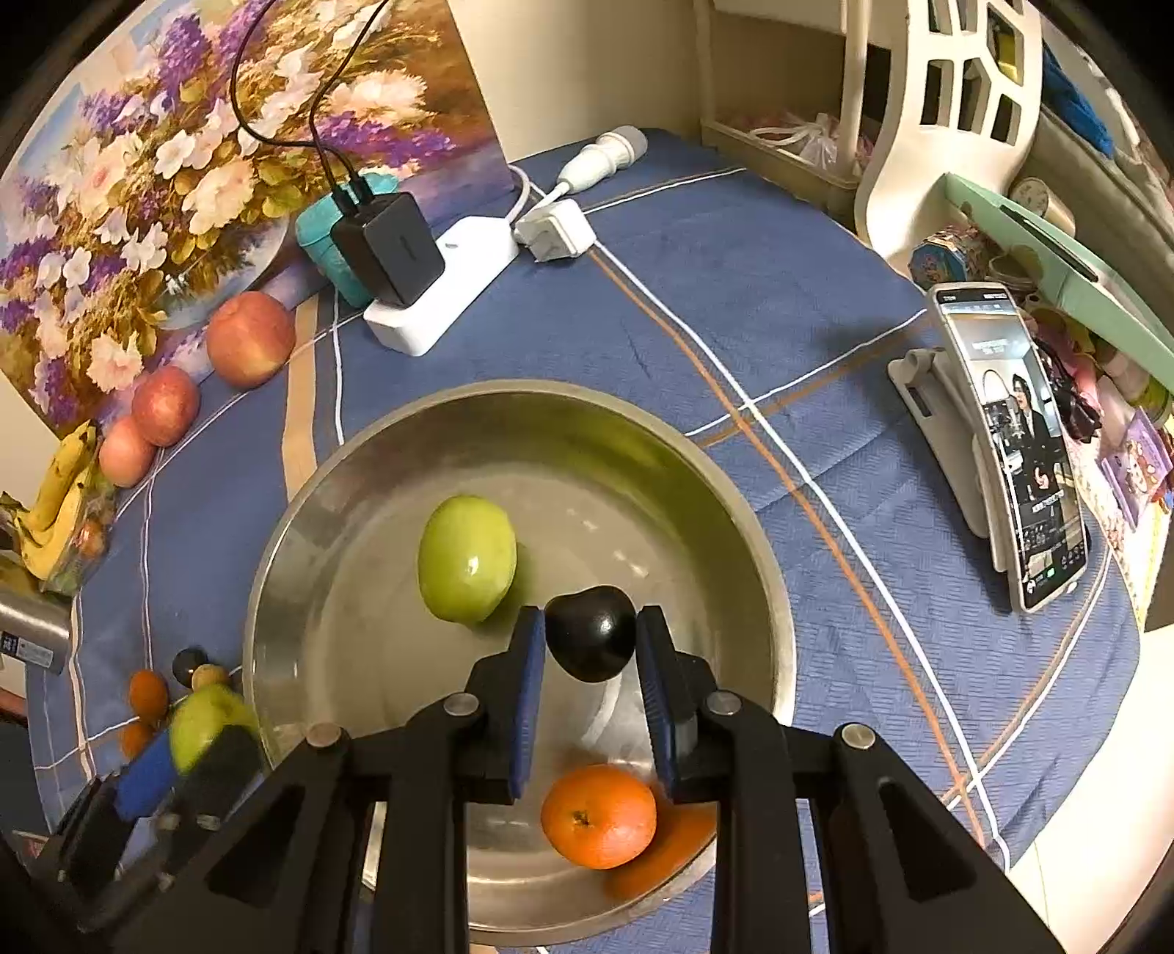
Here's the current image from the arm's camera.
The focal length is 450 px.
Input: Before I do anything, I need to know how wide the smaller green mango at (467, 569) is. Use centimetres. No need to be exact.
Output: 4
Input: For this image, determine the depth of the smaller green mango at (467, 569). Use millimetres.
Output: 160
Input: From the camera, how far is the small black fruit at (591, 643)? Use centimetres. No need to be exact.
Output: 12
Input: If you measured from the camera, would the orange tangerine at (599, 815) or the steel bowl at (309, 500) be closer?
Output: orange tangerine
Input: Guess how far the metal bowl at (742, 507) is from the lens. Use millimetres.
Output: 155
